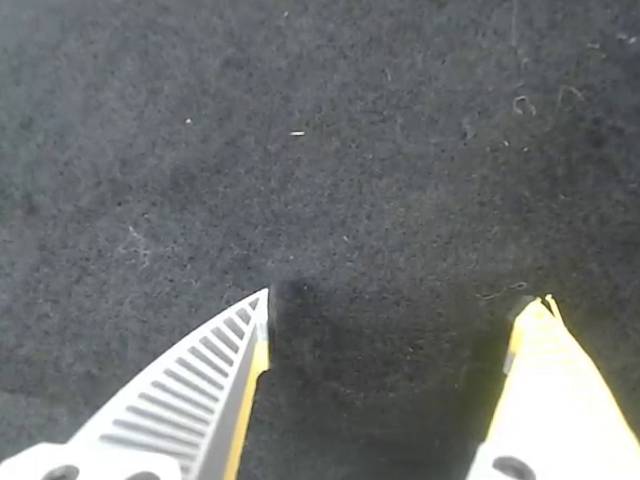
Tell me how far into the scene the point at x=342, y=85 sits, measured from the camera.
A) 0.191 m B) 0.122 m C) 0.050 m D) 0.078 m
B)

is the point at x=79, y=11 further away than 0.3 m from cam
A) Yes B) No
B)

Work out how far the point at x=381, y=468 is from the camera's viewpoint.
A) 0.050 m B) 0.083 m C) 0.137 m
C)

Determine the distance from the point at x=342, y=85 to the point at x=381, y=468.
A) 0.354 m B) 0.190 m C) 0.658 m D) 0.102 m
D)

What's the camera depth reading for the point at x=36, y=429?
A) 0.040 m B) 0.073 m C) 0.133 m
C)

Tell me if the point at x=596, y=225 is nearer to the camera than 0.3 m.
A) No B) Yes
B)

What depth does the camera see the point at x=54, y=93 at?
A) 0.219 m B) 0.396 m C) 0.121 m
C)

